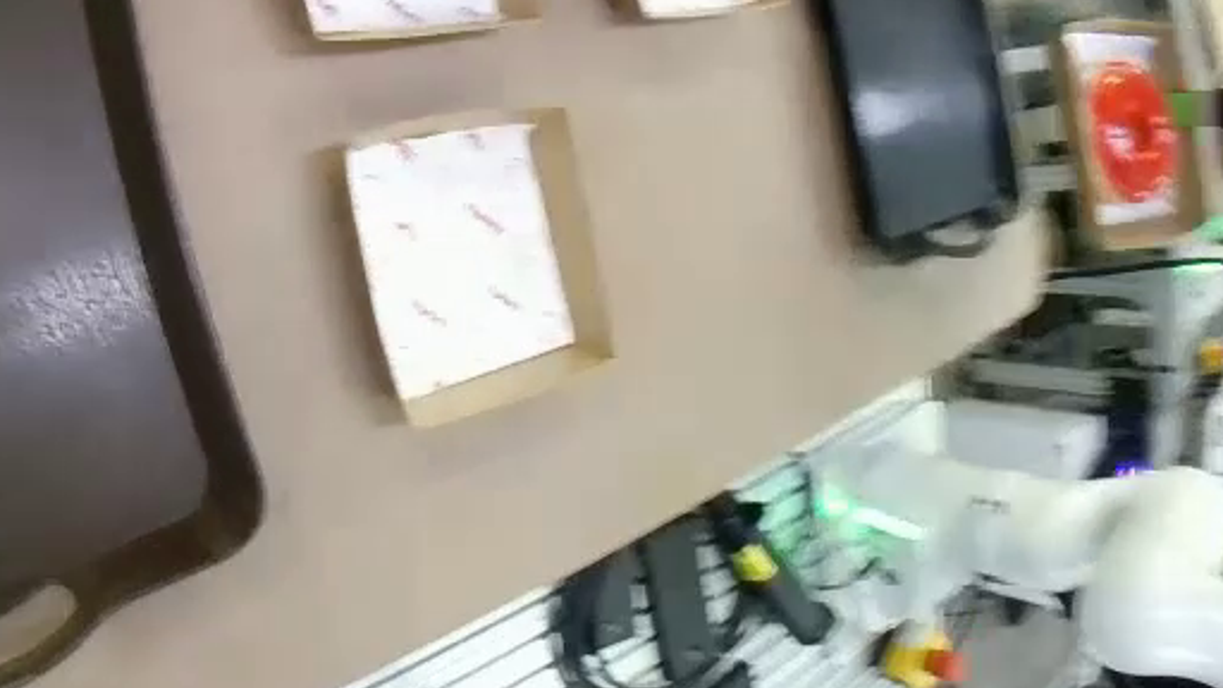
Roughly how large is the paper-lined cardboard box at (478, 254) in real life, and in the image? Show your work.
Physical size ≈ 15.4 cm
Opposite edges: (447, 119), (512, 400)
Size in pixels = √((512 - 447)² + (400 - 119)²) = 288 px
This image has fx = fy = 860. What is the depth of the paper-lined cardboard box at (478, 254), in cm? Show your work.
Depth = focal length × physical size / size in pixels = 860 × 15.4 / 288 = 46.0 cm
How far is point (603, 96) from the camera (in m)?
0.48
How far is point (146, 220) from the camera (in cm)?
34.7
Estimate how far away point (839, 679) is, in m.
0.95
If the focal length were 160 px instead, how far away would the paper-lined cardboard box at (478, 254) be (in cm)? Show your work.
Depth = focal length × physical size / size in pixels = 160 × 15.4 / 288 = 8.6 cm
